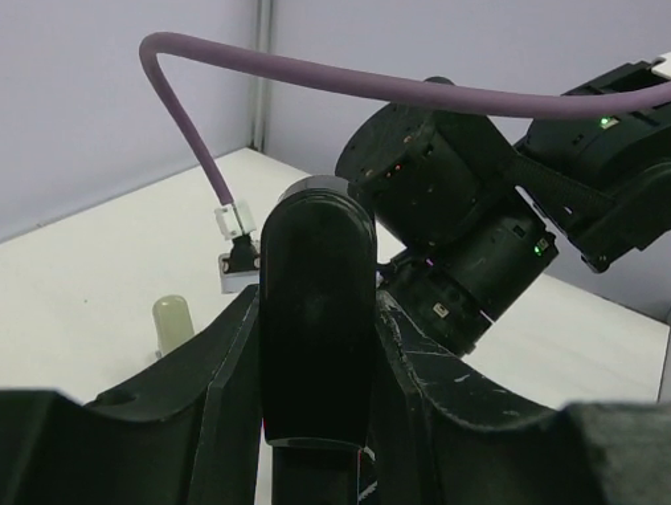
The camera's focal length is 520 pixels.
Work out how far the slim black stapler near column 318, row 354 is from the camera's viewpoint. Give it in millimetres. Around 118 millimetres.
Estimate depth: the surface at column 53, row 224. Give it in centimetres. 66 centimetres, roughly.
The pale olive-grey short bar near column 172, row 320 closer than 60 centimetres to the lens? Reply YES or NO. YES
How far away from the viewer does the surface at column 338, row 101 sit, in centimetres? Around 87 centimetres.
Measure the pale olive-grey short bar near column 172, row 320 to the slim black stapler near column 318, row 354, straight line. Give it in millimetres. It's about 335 millimetres.
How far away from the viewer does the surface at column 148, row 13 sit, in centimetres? About 69 centimetres from the camera.
